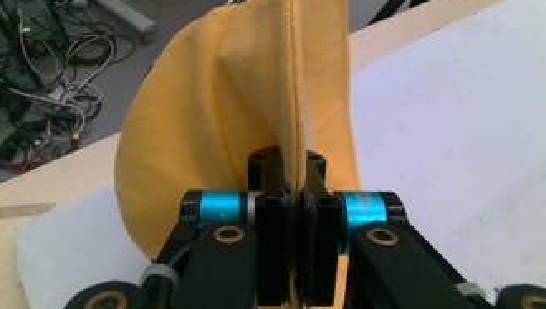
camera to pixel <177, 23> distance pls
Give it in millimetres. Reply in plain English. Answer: Somewhere near 1532 millimeters.
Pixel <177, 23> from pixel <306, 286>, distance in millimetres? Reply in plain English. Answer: It comes to 1618 millimeters.
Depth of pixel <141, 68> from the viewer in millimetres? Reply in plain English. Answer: I'd estimate 1368 millimeters.
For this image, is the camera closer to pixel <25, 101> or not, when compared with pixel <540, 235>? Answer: nope
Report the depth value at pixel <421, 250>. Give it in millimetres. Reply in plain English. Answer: Pixel <421, 250> sits about 69 millimeters away.
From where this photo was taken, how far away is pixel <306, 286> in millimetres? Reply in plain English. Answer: About 88 millimeters.
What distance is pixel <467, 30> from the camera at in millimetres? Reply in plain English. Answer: Close to 479 millimeters.
